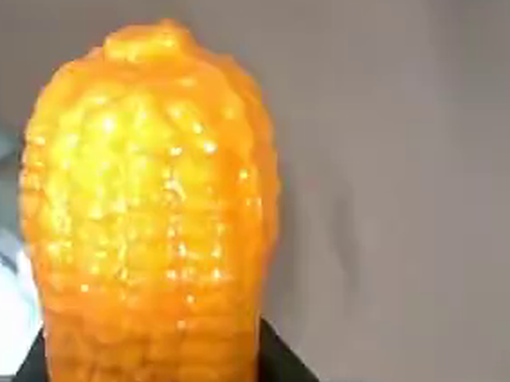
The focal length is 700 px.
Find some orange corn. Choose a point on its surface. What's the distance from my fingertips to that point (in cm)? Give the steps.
Where the fingertips would meet: at (167, 337), depth: about 15.6 cm
Orange corn: at (150, 188), depth: about 10.7 cm
Ahead = object depth - fingertip depth = 10.7 - 15.6 = -4.9 cm
Right of the fingertips: about 0.0 cm
Down from the fingertips: about -4.0 cm
Total distance = sqrt(ahead^2 + right^2 + down^2) = sqrt((-4.9)^2 + 0.0^2 + (-4.0)^2) = 6.3 cm
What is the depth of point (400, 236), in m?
0.39
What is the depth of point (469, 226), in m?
0.38
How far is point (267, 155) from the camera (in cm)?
12.3
